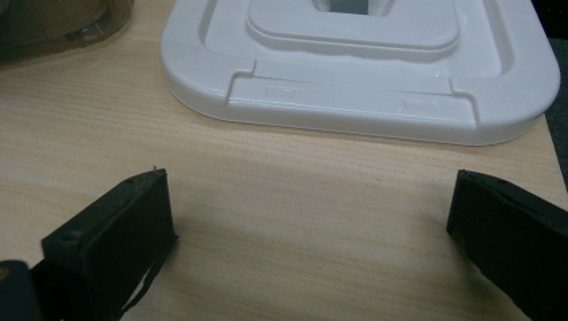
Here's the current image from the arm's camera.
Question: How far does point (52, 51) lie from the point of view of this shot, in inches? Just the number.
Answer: 5.4

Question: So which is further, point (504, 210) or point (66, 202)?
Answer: point (66, 202)

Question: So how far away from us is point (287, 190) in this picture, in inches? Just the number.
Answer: 4.0

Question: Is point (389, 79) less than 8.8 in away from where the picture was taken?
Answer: Yes.

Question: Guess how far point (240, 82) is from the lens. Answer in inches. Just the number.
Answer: 4.4

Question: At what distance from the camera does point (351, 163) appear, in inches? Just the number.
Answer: 4.2

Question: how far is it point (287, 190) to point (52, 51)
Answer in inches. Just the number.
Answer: 5.1

